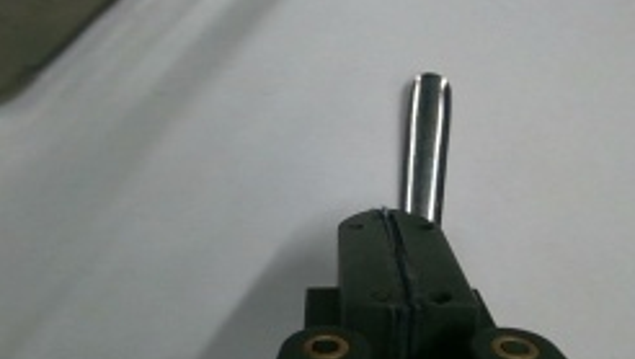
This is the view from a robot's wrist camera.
- At what distance from the camera does the spot at pixel (228, 94) appear? Round it.
- approximately 13 centimeters
- Is the spot at pixel (517, 24) nearer than 7 centimeters to the camera or not? Reply YES or NO.
- NO
- Find the distance between the spot at pixel (388, 78) and the camera. Round it.
- approximately 14 centimeters
- For the spot at pixel (243, 357) and the spot at pixel (545, 60), which is farther from the camera?
- the spot at pixel (545, 60)
- distance camera the spot at pixel (406, 145)
Round it.
- approximately 13 centimeters
- i need the depth for the spot at pixel (489, 238)
Round it.
- approximately 12 centimeters
- Can you measure the spot at pixel (388, 78) to the spot at pixel (243, 357)? Round it.
- approximately 7 centimeters
